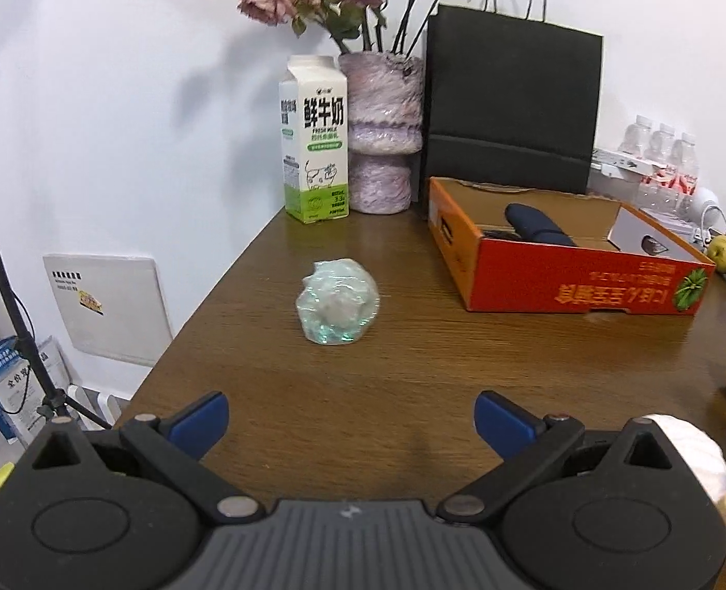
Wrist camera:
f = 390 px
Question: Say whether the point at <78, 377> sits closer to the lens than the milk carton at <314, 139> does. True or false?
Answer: false

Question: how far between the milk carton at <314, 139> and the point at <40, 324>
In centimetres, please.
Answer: roughly 114.2 cm

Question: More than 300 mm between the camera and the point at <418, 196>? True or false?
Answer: true

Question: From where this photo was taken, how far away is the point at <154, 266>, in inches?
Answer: roughly 31.0 in

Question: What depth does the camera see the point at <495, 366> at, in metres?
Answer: roughly 0.277 m

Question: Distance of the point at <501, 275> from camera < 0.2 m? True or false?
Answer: false

